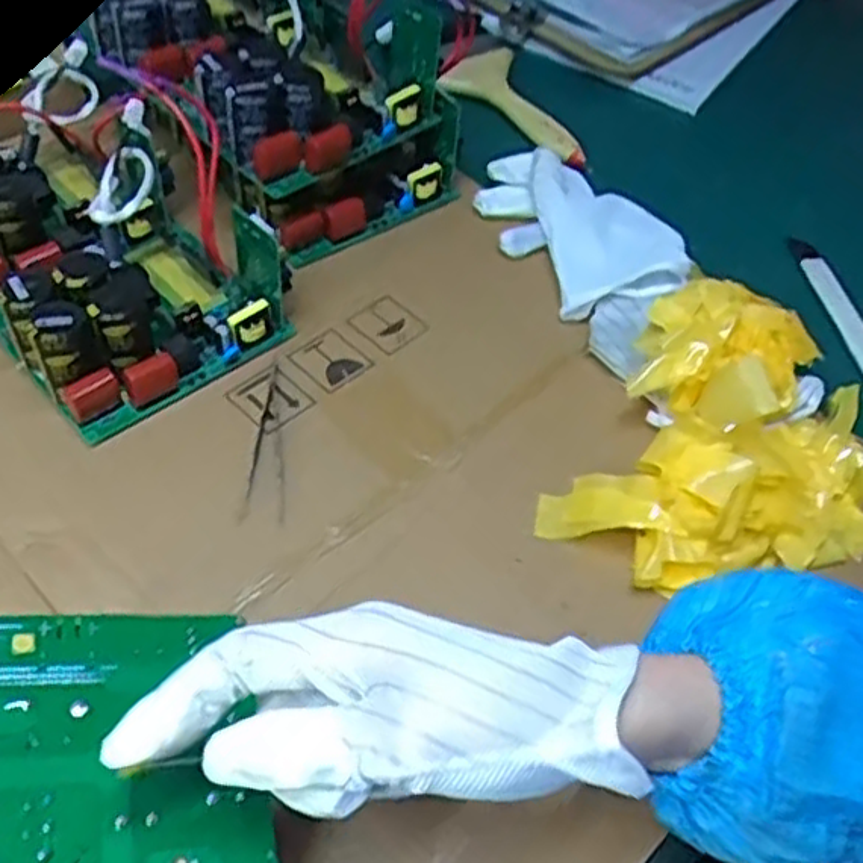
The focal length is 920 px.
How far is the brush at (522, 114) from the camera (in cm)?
73.0
